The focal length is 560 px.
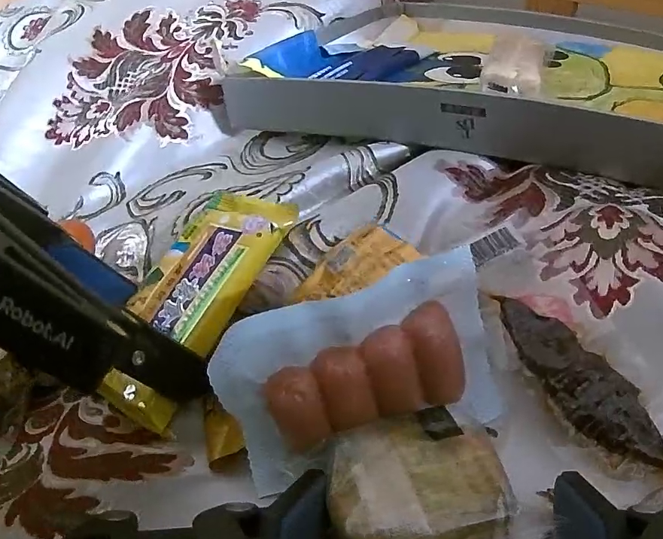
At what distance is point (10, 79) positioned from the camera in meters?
0.42

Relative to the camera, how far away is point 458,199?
262 millimetres

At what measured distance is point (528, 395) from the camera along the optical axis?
0.18m

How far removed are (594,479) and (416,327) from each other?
74mm

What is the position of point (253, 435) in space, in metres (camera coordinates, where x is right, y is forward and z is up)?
(-0.026, 0.175, -0.052)

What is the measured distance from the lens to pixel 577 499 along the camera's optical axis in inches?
3.85

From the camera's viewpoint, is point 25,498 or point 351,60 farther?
point 351,60

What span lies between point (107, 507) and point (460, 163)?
8.75 inches

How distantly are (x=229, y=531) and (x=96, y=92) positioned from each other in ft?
1.28

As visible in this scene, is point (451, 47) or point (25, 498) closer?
point (25, 498)

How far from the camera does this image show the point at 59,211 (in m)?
0.32

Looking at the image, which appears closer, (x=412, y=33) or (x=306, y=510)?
(x=306, y=510)

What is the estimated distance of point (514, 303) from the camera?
0.660ft

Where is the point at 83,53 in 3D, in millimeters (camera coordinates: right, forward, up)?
(-205, 401, 176)

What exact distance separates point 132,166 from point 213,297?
7.12 inches

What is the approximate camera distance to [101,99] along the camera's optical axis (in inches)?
15.38

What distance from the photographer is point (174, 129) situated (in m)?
0.37

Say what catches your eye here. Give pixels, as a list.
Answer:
- clear-wrapped brownish cake (423, 500)
